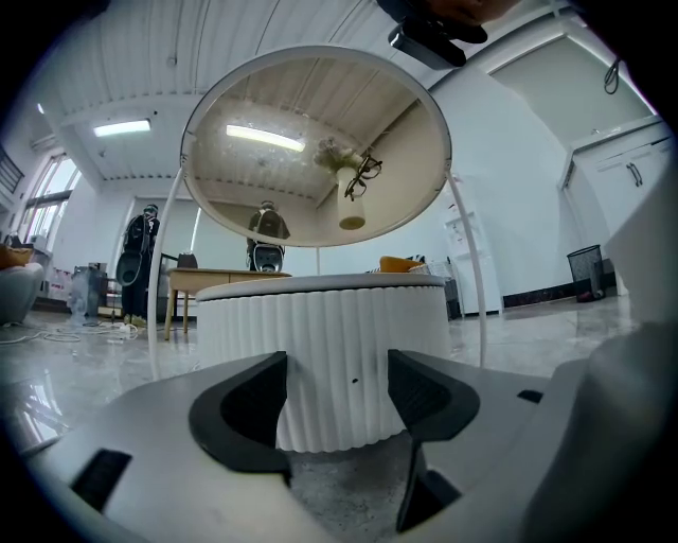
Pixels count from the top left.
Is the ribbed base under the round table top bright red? No, the ribbed base is white.
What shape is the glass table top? The glass table top is round.
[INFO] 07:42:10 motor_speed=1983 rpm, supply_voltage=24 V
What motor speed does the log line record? The log line records a motor speed of 1983 rpm.
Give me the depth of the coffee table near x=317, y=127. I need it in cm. 19.4 centimetres
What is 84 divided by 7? 12
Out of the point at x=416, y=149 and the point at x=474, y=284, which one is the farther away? The point at x=474, y=284
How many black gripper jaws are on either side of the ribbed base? Two
